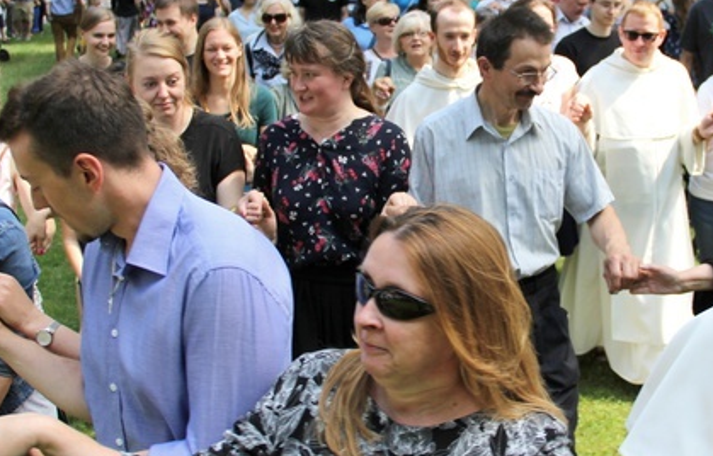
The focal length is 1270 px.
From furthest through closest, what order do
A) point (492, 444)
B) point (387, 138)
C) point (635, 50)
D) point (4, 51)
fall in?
point (4, 51), point (635, 50), point (387, 138), point (492, 444)

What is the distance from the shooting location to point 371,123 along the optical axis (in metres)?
5.15

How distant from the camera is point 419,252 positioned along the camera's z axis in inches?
94.3

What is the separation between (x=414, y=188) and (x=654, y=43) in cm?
233

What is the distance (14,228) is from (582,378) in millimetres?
4417

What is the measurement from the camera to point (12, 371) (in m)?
3.57

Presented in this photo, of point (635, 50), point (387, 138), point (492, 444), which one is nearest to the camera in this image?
point (492, 444)

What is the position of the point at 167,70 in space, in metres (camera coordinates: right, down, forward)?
(-0.83, -0.69, 5.69)

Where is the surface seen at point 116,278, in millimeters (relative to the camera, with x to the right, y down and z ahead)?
(-536, 113, 2902)

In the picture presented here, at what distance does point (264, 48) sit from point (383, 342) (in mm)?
7150

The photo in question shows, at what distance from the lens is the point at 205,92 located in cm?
677

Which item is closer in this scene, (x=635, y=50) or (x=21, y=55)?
(x=635, y=50)

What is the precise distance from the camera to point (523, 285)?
4930mm

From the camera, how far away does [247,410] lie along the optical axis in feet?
9.07

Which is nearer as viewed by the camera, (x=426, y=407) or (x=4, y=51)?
(x=426, y=407)

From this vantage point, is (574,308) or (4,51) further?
(4,51)

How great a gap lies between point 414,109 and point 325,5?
9686 mm

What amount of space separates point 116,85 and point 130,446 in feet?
2.67

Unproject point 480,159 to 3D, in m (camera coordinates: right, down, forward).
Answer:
(0.49, -0.27, 4.97)

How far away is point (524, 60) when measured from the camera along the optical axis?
15.7 ft

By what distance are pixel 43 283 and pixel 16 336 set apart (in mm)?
6391

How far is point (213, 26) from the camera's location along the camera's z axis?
6657mm

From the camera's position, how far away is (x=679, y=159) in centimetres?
696
